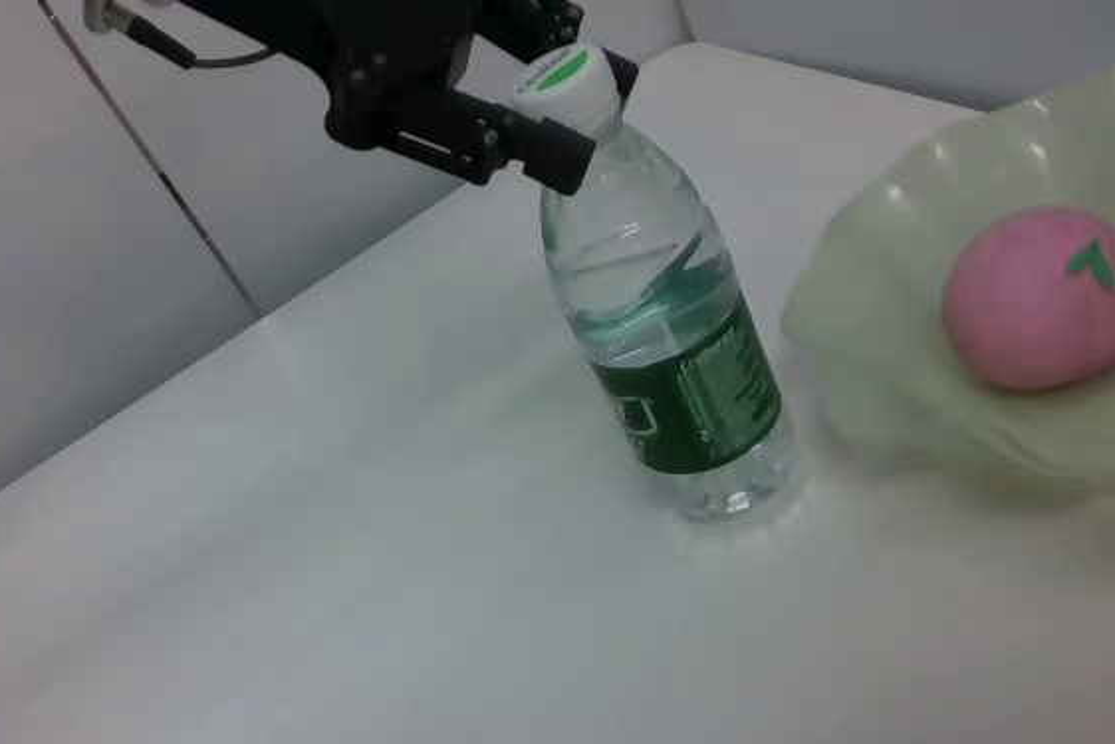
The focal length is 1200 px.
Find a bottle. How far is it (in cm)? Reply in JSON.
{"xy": [643, 276], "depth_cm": 39.8}
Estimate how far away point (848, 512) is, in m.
0.445
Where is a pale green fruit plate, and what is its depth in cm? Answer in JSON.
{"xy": [864, 308], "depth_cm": 46.7}
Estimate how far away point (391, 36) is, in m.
0.361
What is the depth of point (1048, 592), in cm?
38.4
